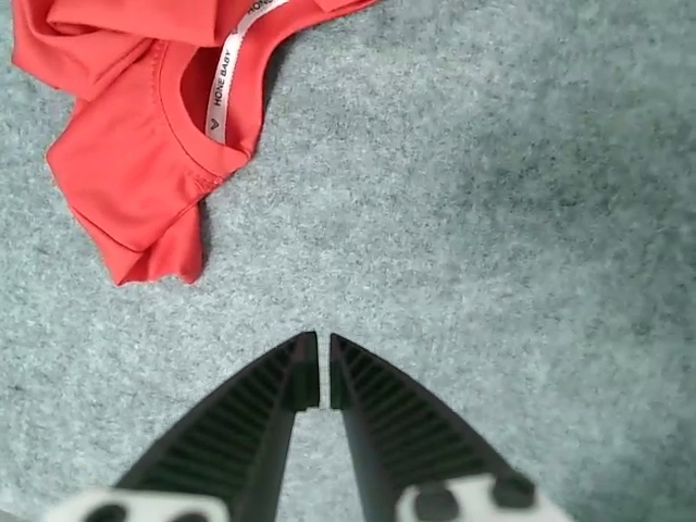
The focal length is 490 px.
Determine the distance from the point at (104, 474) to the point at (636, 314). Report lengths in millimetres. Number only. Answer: 286
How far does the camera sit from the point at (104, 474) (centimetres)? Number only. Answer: 27.5
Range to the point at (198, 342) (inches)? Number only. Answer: 10.1
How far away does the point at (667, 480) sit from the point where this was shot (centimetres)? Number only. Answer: 22.4
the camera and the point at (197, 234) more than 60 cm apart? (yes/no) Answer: No
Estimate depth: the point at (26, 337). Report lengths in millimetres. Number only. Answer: 275
